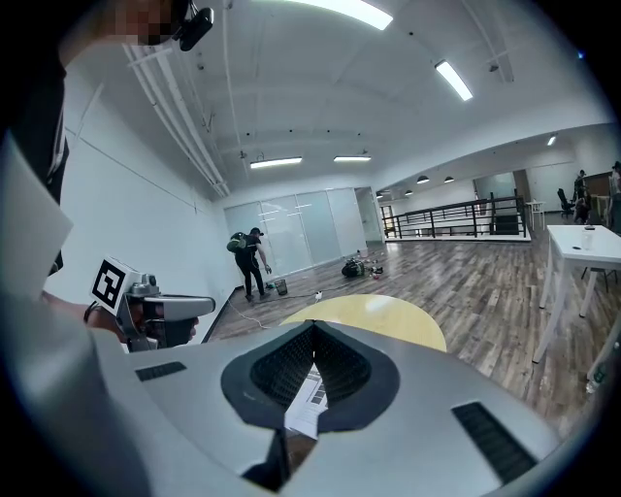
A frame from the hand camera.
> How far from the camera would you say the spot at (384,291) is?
1.98 m.
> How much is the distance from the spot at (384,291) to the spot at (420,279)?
0.64 m.
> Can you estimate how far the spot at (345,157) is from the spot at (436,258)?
3.25 m.
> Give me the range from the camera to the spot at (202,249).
2.44 m.
